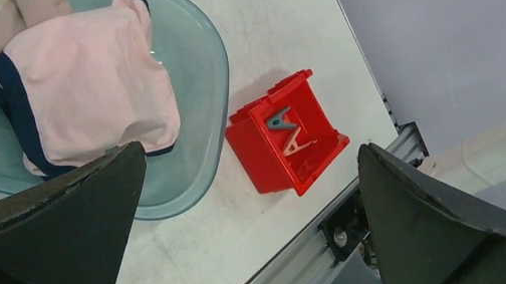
How far is the small teal clothespin at column 275, row 121 from where the fingertips are?
a. 158.6 cm
b. 306.6 cm
c. 42.4 cm
d. 82.0 cm
c
